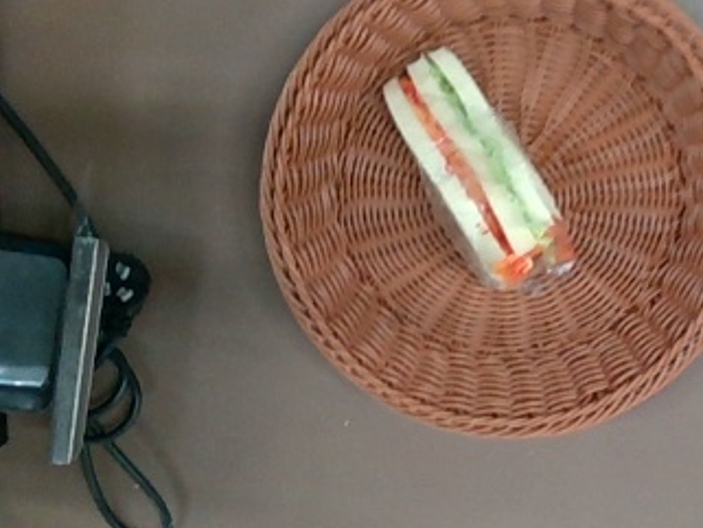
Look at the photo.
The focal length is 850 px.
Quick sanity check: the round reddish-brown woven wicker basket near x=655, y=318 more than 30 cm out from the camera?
Yes

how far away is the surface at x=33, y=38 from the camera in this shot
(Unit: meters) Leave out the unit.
0.584

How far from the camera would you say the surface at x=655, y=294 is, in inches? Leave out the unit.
20.5

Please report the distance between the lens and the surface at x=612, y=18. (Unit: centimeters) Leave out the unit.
47.0

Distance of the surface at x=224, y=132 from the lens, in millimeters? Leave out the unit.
575

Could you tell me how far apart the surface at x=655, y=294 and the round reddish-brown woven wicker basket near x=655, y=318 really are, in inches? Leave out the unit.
0.6

